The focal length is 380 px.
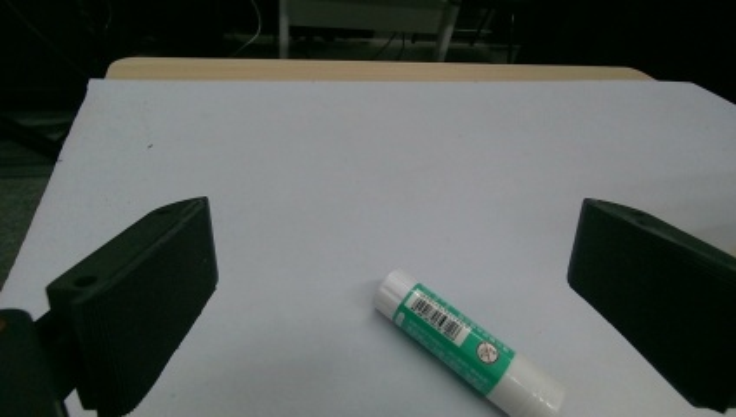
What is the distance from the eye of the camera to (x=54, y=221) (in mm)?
222

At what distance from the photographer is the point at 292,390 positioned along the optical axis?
0.176 meters

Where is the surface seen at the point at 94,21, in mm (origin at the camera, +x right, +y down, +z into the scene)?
(-982, -671, 1340)

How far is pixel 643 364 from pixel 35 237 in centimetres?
35.5

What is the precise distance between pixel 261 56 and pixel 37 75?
80.0cm

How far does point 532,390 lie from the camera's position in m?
0.173

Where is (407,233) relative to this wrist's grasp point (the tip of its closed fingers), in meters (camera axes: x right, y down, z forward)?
(0.017, 0.015, 0.148)

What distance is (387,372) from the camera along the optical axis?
0.189m

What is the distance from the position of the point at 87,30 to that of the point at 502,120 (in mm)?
1507

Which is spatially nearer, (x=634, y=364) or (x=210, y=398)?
(x=210, y=398)

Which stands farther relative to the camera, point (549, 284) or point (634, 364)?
point (549, 284)

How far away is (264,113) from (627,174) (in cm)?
34.6

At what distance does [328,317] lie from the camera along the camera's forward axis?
0.206 m

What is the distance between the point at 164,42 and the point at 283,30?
1.606 ft

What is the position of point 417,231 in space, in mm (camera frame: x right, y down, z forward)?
(34, 16, 262)

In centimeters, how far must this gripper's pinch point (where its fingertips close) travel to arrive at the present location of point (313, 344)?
11.3

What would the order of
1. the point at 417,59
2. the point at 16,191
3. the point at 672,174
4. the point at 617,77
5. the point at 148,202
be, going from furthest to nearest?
the point at 417,59
the point at 16,191
the point at 617,77
the point at 672,174
the point at 148,202

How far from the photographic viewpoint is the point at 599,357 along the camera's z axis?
21.3 centimetres

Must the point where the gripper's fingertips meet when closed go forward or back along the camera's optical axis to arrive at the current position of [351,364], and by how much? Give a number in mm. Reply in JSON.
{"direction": "forward", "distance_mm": 78}

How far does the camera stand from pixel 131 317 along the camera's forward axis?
61mm

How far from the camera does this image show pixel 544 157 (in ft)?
1.173

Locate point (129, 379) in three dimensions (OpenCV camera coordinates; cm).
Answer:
(-3.9, 2.8, 6.1)

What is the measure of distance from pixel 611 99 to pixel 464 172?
0.307 meters

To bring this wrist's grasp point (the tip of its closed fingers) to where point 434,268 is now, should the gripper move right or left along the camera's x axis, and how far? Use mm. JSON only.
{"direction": "right", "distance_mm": 33}

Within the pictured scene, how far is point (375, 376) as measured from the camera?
0.187 metres

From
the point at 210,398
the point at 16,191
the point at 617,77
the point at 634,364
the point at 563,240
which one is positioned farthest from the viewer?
the point at 16,191

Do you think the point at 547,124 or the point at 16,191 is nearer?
the point at 547,124
